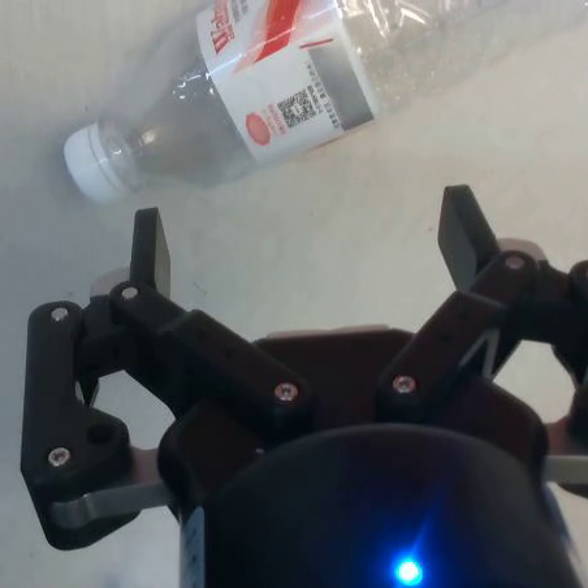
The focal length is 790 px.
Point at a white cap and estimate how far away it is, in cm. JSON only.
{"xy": [102, 185], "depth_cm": 32.6}
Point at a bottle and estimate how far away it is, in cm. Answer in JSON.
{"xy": [254, 83], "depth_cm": 28.4}
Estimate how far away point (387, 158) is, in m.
0.37
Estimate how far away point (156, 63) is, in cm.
33.9
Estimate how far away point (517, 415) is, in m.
0.13
